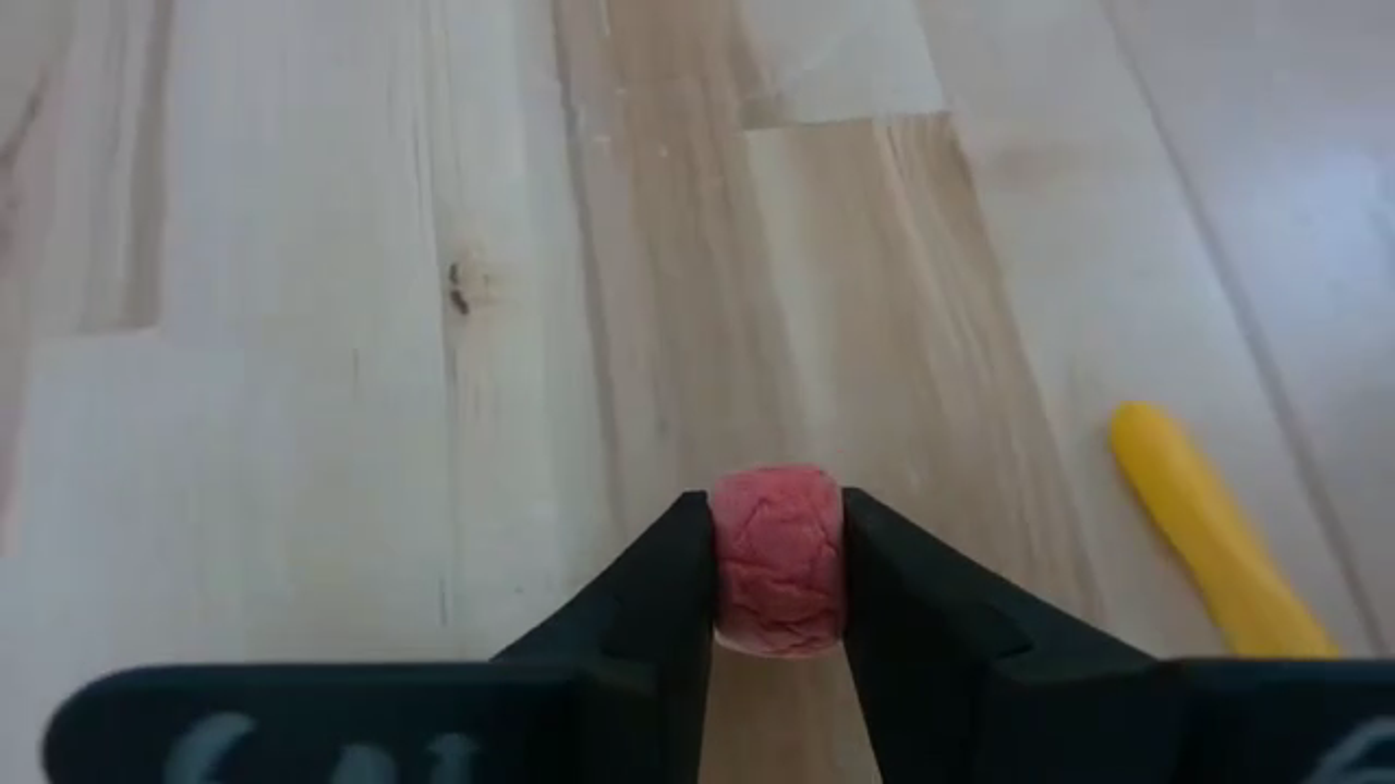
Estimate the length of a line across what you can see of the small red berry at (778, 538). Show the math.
Real size ≈ 2.6 cm
Edges: (774, 466), (785, 655)
Apparent size = √((785 − 774)² + (655 − 466)²) = 189 px
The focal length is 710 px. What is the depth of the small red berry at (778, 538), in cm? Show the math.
Distance = focal length × real size ÷ apparent size = 710 × 2.6 ÷ 189 = 9.8 cm
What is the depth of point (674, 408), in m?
0.125
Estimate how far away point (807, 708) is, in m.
0.111
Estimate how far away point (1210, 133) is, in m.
0.149
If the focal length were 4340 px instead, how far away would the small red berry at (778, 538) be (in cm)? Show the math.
Distance = focal length × real size ÷ apparent size = 4340 × 2.6 ÷ 189 = 59.7 cm
